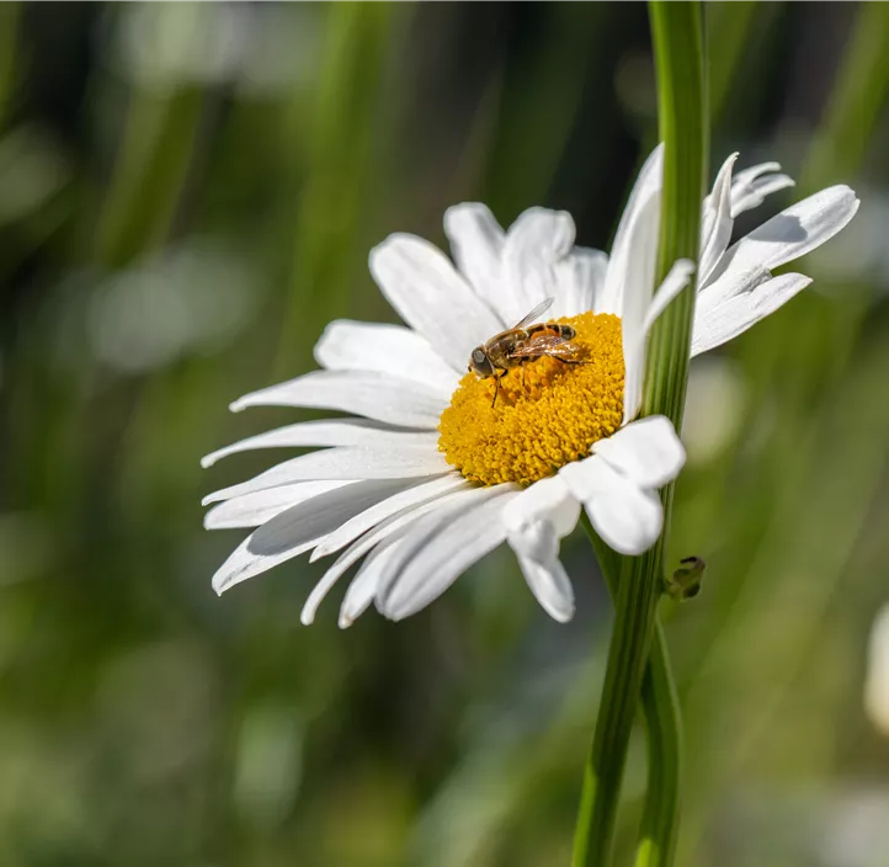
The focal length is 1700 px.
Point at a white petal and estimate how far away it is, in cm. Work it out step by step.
Position in the image: (342, 467)
Endpoints: (205, 499), (443, 457)
Size in the image = sqrt((443 - 205)**2 + (499 - 457)**2) = 242 px
Actual size ~ 2.2 cm
Depth = focal length * actual size / size in the image = 1700 * 2.2 / 242 = 15.5 cm
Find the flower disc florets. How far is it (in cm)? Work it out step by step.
Position in the image: (537, 409)
Endpoints: (451, 463), (621, 357)
Size in the image = sqrt((621 - 451)**2 + (463 - 357)**2) = 200 px
Actual size ~ 1.7 cm
Depth = focal length * actual size / size in the image = 1700 * 1.7 / 200 = 14.4 cm
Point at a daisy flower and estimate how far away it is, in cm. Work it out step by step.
Position in the image: (538, 419)
Endpoints: (218, 586), (844, 187)
Size in the image = sqrt((844 - 218)**2 + (586 - 187)**2) = 742 px
Actual size ~ 6.4 cm
Depth = focal length * actual size / size in the image = 1700 * 6.4 / 742 = 14.7 cm
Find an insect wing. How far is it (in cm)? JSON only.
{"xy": [544, 347], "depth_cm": 15.4}
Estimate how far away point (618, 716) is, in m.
0.133
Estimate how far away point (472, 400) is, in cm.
15.5
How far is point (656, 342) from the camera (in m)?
0.128
